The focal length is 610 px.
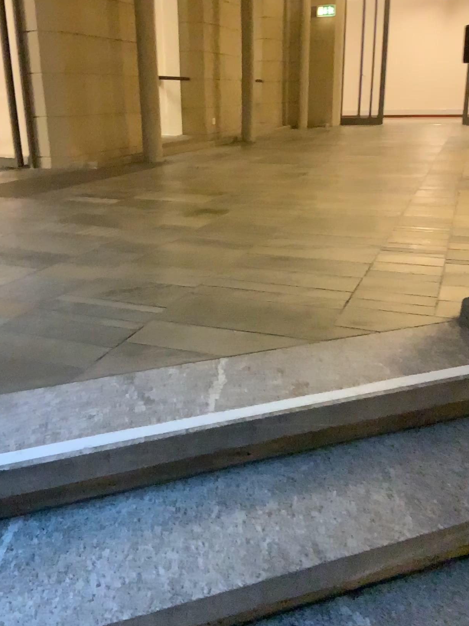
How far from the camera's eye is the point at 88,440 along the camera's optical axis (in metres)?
1.37

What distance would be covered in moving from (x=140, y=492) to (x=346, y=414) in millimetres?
548

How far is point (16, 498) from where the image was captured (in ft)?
4.44

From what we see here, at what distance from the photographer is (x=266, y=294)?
92.0 inches

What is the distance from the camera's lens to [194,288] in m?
2.41

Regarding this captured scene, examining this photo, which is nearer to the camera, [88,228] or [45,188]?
[88,228]

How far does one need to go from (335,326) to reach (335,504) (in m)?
0.74

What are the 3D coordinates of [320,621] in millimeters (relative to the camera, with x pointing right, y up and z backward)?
(180, -644, -1300)

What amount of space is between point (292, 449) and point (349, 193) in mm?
3212

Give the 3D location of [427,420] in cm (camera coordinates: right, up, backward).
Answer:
(54, -30, -173)

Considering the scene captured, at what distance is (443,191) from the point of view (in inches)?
176

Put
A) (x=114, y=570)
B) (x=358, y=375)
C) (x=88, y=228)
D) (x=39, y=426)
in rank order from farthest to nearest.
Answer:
1. (x=88, y=228)
2. (x=358, y=375)
3. (x=39, y=426)
4. (x=114, y=570)

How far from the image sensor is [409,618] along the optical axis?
130 cm

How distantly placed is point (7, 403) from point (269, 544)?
75 cm

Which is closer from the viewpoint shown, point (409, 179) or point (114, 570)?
point (114, 570)

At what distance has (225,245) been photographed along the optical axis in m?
3.06

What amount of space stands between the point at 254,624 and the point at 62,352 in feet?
3.15

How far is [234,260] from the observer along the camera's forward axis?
2805 mm

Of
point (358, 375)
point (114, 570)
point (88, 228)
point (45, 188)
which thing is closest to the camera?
point (114, 570)

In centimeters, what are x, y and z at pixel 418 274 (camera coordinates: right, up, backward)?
(77, 16, -257)

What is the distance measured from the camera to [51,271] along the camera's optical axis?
8.78 ft

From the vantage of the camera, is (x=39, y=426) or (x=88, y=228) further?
(x=88, y=228)

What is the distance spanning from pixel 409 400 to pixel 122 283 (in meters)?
1.31
